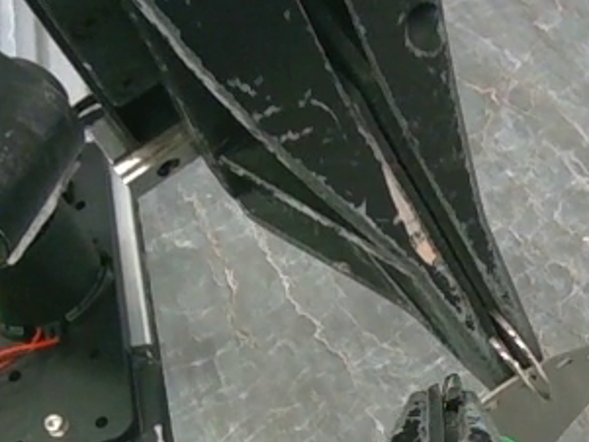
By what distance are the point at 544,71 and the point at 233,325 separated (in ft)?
0.804

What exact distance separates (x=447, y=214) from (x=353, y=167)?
2.1cm

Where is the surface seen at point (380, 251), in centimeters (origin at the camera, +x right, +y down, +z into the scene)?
(1.7, 0.6, 16.7)

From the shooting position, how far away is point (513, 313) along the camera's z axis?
17.0 cm

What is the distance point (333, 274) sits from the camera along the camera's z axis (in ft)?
1.487

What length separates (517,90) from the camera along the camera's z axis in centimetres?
50.8

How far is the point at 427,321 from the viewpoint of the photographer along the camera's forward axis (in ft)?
0.592

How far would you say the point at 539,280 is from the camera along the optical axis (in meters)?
0.423

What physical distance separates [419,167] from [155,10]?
5.5 centimetres

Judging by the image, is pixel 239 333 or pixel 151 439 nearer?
pixel 151 439

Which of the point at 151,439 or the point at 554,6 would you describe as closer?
the point at 151,439

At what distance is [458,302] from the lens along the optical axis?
0.166 m

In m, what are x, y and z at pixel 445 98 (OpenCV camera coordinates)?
(0.028, -0.022, 0.154)

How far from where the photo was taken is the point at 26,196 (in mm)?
375

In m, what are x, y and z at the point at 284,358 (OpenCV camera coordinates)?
(-0.004, 0.070, 0.428)

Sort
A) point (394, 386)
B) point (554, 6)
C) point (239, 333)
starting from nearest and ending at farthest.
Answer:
point (394, 386) → point (239, 333) → point (554, 6)

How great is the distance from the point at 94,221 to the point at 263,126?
1.206 feet

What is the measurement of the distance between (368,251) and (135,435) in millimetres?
272

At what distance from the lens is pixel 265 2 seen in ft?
0.434

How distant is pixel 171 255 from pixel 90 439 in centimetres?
11.4

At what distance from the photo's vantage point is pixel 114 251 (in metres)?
0.484

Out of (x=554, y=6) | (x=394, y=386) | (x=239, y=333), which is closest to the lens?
(x=394, y=386)
